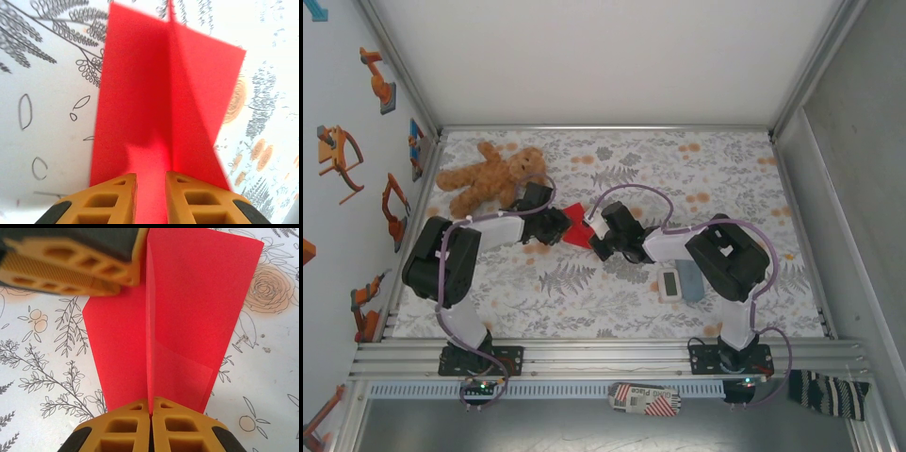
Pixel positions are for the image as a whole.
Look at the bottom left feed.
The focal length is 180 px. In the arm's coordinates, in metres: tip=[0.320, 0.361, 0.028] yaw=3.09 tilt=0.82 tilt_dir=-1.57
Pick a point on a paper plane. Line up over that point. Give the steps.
Paper plane: at (196, 298)
Going straight down, the gripper lands at: (152, 406)
Offset right in the image ≈ 0.031 m
Offset up in the image ≈ 0.068 m
Image right, in the arm's axes = (cos(yaw), sin(yaw)) = (cos(3.09), sin(3.09)) = (-0.999, 0.052)
Image up, in the arm's axes = (-sin(yaw), cos(yaw)) = (-0.052, -0.999)
Move = offset right · image right + offset up · image up = 0.031 · (-0.999, 0.052) + 0.068 · (-0.052, -0.999) = (-0.035, -0.066) m
Target = tip + move = (0.320, 0.361) + (-0.035, -0.066) = (0.285, 0.295) m
Distance to move = √((-0.035)² + (-0.066)²) = 0.075 m
Lined up before the move (within 0.02 m)? 0.075 ≥ 0.02, so no
